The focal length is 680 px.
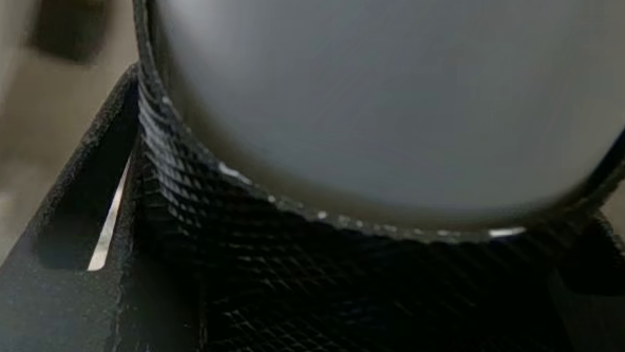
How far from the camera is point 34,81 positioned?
0.871 metres

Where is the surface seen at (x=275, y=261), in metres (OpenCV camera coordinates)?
(-0.004, 0.009, 0.073)

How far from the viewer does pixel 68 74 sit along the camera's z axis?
33.94 inches

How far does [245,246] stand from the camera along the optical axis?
0.238ft

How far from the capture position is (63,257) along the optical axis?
0.081m

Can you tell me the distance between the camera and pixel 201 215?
0.074m

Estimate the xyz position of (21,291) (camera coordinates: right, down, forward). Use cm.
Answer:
(-3.3, 1.3, 7.5)

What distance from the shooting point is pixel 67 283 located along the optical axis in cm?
7.7

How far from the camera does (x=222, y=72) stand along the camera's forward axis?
0.064 metres

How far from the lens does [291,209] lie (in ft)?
0.222

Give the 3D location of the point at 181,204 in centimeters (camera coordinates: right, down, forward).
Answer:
(-1.5, 0.3, 7.6)

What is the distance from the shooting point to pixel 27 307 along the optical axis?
7.3 cm
